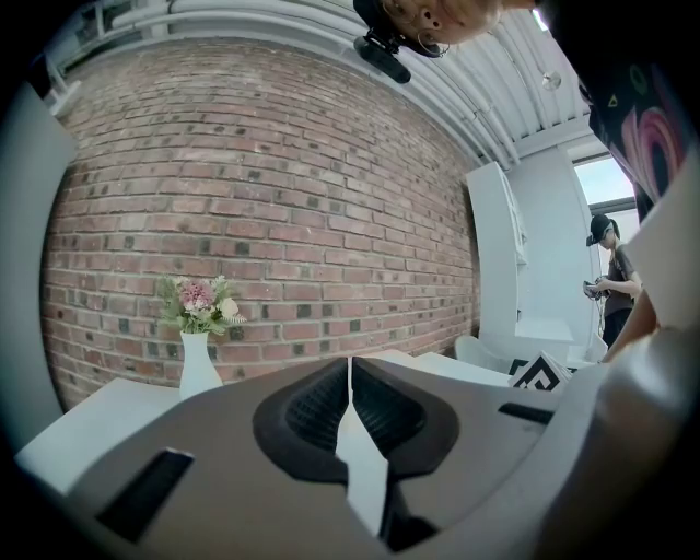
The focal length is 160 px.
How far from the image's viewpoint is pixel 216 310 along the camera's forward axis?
0.916ft

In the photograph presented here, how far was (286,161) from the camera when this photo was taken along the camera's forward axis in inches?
19.33

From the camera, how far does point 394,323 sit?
67.1 centimetres

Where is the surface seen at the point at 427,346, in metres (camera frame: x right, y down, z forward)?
(0.413, 0.359, 0.774)

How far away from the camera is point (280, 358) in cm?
45.5

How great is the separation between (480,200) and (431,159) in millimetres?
486

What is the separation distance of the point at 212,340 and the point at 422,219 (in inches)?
39.88

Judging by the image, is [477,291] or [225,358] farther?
[477,291]

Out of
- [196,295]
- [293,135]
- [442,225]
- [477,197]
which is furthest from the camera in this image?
[477,197]

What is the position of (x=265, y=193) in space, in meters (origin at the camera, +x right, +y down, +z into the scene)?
(-0.260, -0.267, 0.459)

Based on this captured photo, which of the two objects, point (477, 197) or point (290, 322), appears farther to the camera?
point (477, 197)

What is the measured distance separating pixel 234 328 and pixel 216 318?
144 mm

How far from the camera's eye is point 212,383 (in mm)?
269

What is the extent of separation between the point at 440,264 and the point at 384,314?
1.576 ft

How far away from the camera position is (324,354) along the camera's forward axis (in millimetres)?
520

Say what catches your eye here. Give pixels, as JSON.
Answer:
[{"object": "person", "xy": [613, 278]}]

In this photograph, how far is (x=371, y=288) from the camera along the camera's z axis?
2.046ft

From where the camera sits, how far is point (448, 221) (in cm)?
94.2
